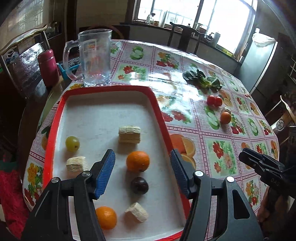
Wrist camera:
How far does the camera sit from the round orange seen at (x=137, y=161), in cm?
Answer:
15.0 cm from the camera.
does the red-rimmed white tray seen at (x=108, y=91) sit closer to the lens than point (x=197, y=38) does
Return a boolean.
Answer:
true
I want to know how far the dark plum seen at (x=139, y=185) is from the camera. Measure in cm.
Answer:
I'd say 13.7 cm.
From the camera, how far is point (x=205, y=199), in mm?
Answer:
Roughly 48 mm from the viewpoint.
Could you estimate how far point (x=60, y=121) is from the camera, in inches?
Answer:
I'd say 7.4 in.
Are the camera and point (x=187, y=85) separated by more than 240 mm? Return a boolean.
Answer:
true
